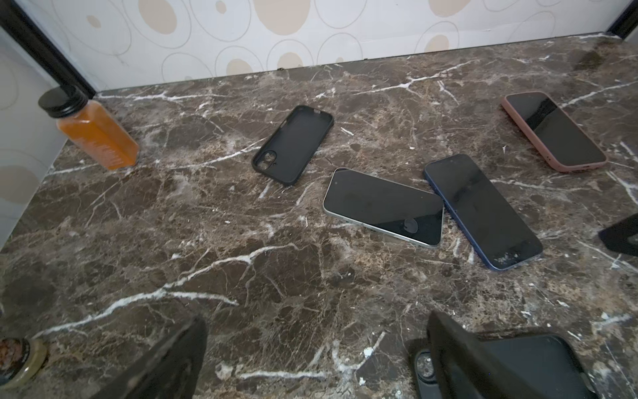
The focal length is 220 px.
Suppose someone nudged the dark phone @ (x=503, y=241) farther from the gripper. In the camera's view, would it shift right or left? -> right
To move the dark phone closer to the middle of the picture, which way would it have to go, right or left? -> left
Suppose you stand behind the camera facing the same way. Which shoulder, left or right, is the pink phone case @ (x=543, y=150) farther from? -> left
